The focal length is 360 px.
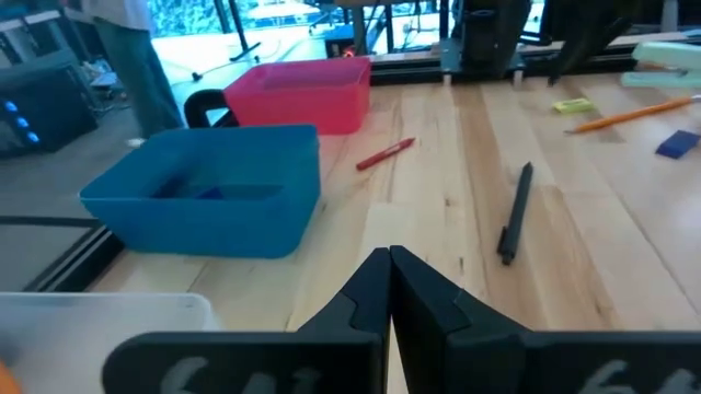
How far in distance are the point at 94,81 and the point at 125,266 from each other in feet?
12.32

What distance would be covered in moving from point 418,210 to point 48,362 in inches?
11.72

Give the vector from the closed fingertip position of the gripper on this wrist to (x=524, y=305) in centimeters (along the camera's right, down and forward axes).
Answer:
(10.3, 5.1, 12.5)

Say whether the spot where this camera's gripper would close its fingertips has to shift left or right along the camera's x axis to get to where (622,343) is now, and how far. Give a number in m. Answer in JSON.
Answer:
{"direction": "right", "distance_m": 0.016}

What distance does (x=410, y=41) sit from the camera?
9.217 feet

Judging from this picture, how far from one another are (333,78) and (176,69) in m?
3.59

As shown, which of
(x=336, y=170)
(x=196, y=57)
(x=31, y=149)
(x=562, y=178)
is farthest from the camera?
(x=196, y=57)

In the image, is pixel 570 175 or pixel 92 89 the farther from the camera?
pixel 92 89

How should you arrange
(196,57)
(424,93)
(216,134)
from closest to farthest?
(216,134)
(424,93)
(196,57)

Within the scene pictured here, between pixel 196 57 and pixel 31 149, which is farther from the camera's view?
pixel 196 57

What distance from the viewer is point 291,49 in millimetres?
3401

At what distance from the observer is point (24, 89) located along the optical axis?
230.7cm

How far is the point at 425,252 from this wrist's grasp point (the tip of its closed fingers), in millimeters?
182

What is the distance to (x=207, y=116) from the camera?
1.792 feet

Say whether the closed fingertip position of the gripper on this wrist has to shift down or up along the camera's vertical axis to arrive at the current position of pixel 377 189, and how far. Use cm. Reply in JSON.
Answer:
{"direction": "up", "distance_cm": 3.0}

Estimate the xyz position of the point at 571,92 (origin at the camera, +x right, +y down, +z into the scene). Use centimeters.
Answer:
(30.1, -15.0, 48.7)

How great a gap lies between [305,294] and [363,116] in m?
0.29

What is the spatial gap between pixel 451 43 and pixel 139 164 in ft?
1.87

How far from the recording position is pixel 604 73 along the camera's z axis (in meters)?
0.52

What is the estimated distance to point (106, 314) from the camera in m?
0.22

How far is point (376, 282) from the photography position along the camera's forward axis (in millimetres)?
79

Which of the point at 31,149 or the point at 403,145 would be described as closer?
the point at 403,145

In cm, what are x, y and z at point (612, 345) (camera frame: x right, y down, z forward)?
(2.6, 1.4, 3.5)

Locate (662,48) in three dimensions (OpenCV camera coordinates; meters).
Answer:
(0.400, -0.198, 0.457)

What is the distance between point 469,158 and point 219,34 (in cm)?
430.9

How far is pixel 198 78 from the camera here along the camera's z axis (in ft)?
11.01

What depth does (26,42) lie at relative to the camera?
2.66 m
